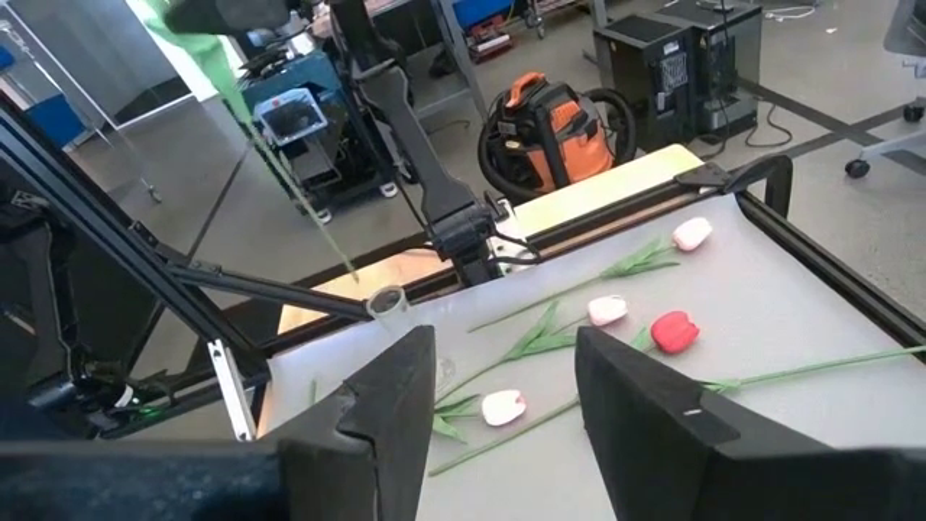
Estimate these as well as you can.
Question: Does the green stem at (436, 471) sit on the left-hand side of the gripper in this picture? Return a boolean.
Answer: true

Question: Forward distance along the gripper's pointing direction, fingertips to the green stem at (436, 471)? Answer in cm.
Answer: 29.3

Question: To center the gripper's aim on the green stem at (436, 471), which vertical direction in the camera picture?
Answer: down

